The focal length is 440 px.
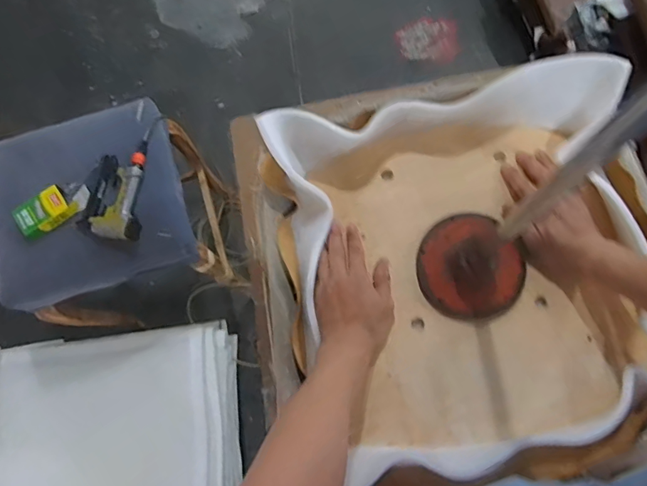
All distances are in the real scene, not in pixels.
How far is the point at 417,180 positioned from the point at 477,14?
1.661 m

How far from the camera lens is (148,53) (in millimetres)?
2076

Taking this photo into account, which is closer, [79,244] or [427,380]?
[427,380]

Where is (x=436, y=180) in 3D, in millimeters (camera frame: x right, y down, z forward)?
(168, -91, 640)

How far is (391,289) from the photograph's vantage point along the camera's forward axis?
599mm

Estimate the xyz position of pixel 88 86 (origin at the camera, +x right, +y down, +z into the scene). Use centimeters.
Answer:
(-104.3, -70.2, 208.5)

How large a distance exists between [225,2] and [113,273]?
1585mm

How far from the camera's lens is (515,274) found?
0.576m

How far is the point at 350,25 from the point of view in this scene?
6.875 ft

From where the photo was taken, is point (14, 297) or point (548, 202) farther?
point (14, 297)

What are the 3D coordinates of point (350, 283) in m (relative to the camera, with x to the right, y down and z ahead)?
(0.037, 0.054, 0.582)

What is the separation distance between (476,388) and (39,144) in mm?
1128

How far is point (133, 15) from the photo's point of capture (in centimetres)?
219.5

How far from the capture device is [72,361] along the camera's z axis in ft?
4.196

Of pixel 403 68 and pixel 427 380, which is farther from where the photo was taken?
pixel 403 68

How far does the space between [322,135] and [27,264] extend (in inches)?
34.40

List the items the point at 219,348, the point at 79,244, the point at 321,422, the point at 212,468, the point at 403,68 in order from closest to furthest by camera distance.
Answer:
the point at 321,422 → the point at 79,244 → the point at 212,468 → the point at 219,348 → the point at 403,68

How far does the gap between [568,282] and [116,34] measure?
90.41 inches

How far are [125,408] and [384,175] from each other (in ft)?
3.377

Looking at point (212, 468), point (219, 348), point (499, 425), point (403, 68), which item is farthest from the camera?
point (403, 68)

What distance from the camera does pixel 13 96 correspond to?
208.1cm

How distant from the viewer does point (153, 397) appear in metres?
1.252

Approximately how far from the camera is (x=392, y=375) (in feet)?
1.862
